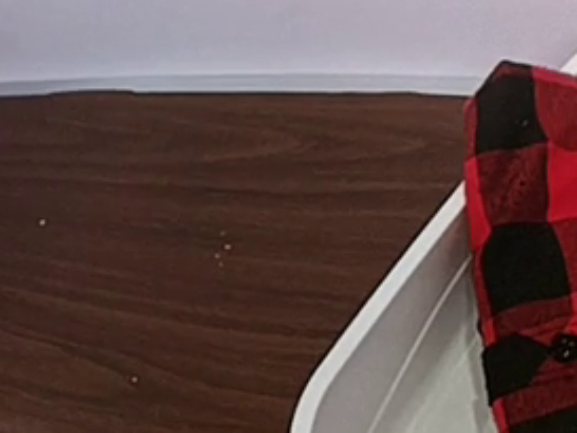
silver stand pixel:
not in frame
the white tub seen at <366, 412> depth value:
31 cm
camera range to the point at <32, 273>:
46 cm
